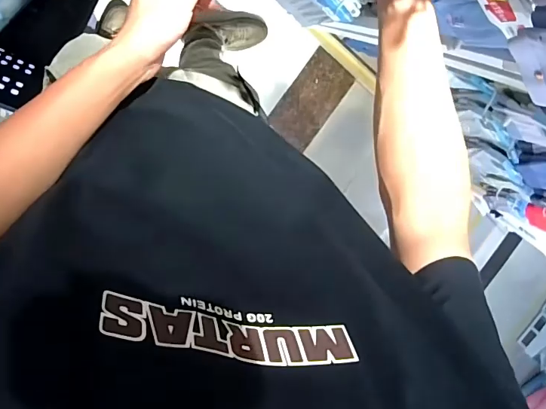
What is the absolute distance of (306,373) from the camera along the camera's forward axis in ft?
0.777

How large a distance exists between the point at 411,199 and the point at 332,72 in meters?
1.397

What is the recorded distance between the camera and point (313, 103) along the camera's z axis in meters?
1.776

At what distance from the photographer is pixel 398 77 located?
1.304 ft

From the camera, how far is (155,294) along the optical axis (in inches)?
9.63

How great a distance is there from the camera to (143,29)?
361 mm

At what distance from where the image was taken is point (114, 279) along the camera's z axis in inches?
9.47

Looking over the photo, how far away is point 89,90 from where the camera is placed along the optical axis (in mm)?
349

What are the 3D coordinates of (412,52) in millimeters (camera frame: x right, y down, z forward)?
(129, -132, 386)

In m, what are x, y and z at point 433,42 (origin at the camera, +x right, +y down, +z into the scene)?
(0.150, -0.141, 0.384)

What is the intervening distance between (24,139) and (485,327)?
389 mm

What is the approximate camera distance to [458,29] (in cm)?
61.8

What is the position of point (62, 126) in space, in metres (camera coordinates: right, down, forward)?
(-0.171, -0.062, 0.344)

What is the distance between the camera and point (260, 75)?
1526mm
